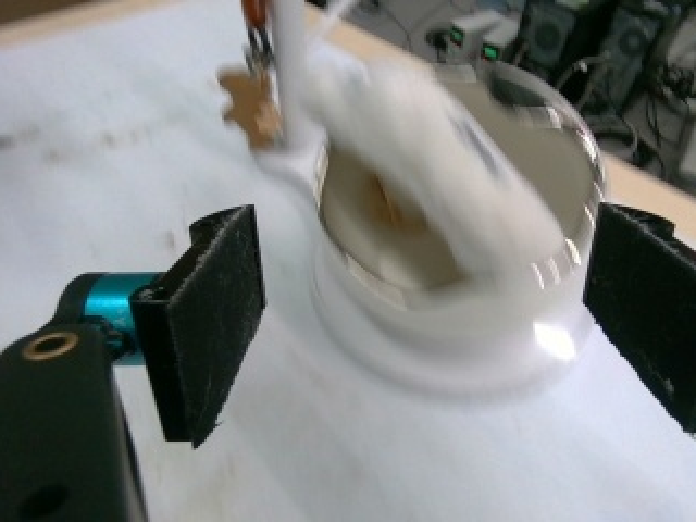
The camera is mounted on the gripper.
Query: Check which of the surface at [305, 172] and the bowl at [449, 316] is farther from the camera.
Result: The surface at [305, 172].
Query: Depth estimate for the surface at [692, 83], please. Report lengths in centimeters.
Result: 159.3 cm.
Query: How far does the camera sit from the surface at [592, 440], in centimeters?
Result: 21.8 cm.
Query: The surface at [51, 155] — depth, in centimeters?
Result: 35.4 cm.
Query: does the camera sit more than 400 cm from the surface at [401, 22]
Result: No.
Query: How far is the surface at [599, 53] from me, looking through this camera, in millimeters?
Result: 1430 mm.
